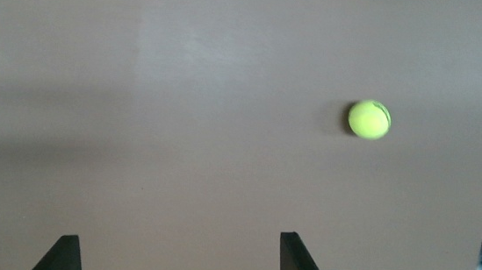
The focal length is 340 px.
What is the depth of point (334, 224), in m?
0.656
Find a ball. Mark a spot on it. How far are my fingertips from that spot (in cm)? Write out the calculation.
Where the fingertips would meet: at (180, 237), depth ≈ 16.4 cm
Ball: at (370, 117), depth ≈ 57.6 cm
Forward = object depth − fingertip depth = 57.6 − 16.4 = 41.2 cm
Right of the fingertips ≈ 29.5 cm
Down from the fingertips ≈ -5.5 cm
Total distance = √(forward² + right² + down²) = √(41.2² + 29.5² + (-5.5)²) = 51.0 cm
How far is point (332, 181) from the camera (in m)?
0.642
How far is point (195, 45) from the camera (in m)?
0.554
